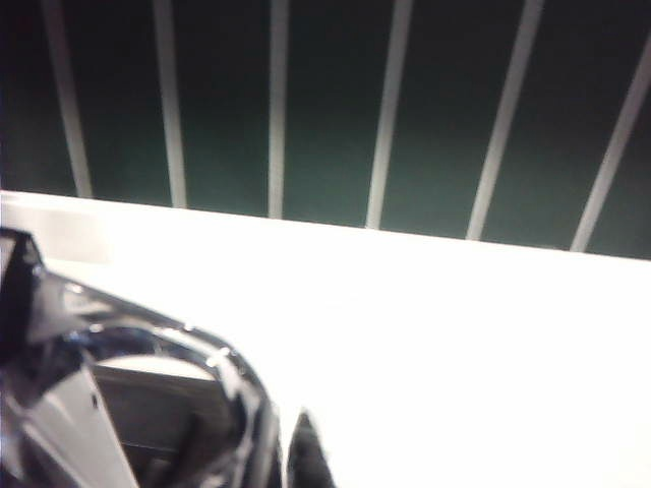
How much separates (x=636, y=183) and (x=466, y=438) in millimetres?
217

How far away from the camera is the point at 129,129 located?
1.139 ft

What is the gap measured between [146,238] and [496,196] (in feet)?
0.902

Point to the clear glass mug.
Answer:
[143, 341]

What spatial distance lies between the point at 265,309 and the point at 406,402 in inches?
5.10

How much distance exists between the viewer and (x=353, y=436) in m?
0.260

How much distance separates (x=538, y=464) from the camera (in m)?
0.253

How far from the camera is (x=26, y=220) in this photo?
14.92 inches

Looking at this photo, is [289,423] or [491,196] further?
[491,196]

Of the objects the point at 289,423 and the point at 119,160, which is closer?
the point at 289,423

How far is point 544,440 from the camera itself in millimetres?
267

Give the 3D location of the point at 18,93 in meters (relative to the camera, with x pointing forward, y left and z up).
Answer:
(0.338, 0.228, 0.109)

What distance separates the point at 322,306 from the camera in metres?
0.366

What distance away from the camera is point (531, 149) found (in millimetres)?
325

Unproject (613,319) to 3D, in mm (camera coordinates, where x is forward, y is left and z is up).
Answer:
(361, -219, -60)

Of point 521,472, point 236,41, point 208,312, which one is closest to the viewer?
point 521,472

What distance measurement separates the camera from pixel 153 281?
380 millimetres

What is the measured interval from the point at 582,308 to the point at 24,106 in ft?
1.467
